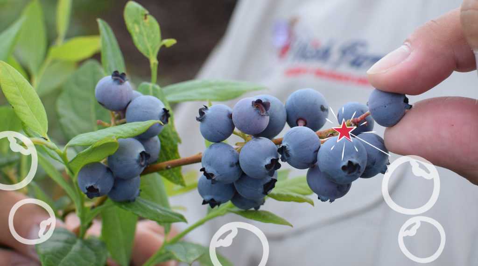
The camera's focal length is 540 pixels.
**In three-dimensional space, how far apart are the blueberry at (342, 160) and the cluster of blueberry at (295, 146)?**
1.6 cm

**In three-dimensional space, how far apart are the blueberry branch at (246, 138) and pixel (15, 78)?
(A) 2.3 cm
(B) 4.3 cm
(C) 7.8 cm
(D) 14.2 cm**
C

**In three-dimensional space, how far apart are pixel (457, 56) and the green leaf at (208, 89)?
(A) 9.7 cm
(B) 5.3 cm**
A

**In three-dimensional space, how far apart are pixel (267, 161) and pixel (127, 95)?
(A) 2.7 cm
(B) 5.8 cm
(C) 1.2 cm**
B

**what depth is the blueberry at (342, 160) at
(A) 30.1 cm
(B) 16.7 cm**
B

